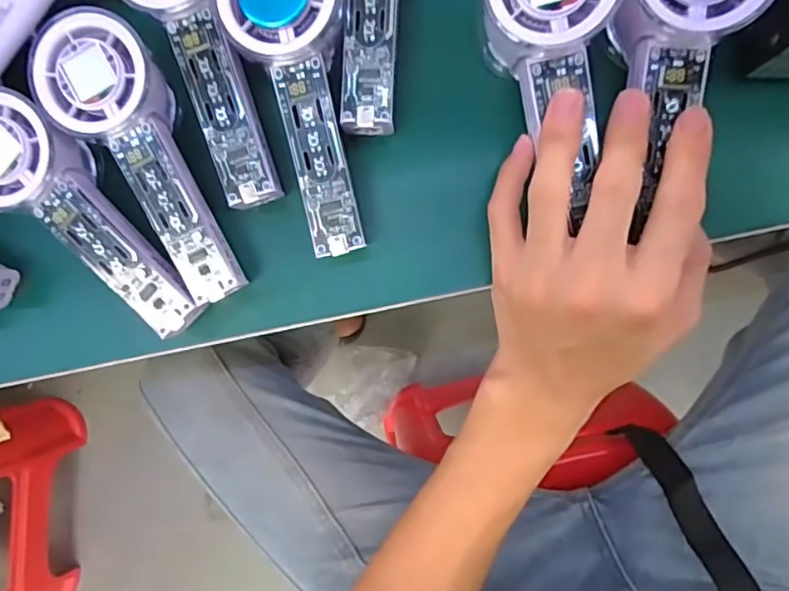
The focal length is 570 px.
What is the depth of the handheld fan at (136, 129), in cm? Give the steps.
Endpoints: (44, 23), (247, 281)
Actual size ≈ 16.8 cm
Size in the image = sqrt((247 - 44)^2 + (281 - 23)^2) = 328 px
Distance = focal length * actual size / size in the image = 570 * 16.8 / 328 = 29.2 cm
